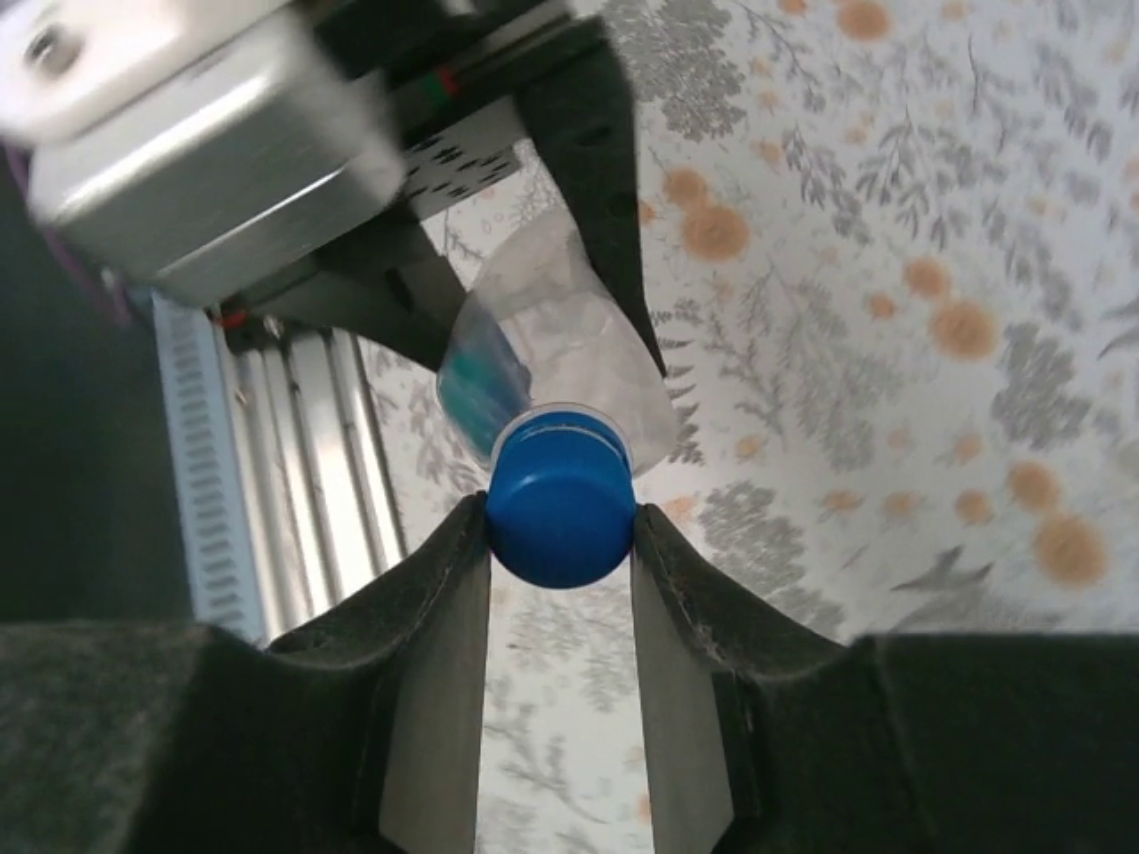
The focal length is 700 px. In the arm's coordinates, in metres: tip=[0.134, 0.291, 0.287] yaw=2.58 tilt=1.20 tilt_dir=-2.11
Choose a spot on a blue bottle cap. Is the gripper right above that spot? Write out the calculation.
Blue bottle cap: pixel (559, 507)
Spot straight below the gripper: (564, 514)
Offset right in the picture ≈ 0.000 m
Offset up in the picture ≈ -0.002 m
Picture right, in the arm's axes = (cos(yaw), sin(yaw)) = (cos(2.58), sin(2.58)) = (-0.846, 0.533)
Picture up, in the arm's axes = (-sin(yaw), cos(yaw)) = (-0.533, -0.846)
Move = offset right * picture right + offset up * picture up = 0.000 * (-0.846, 0.533) + (-0.002) * (-0.533, -0.846) = (0.001, 0.002) m
New position = tip + move = (0.134, 0.291) + (0.001, 0.002) = (0.135, 0.293) m
Distance to move = sqrt(0.001^2 + 0.002^2) = 0.002 m
Lined up (within 0.02 m)? 0.002 < 0.02, so yes
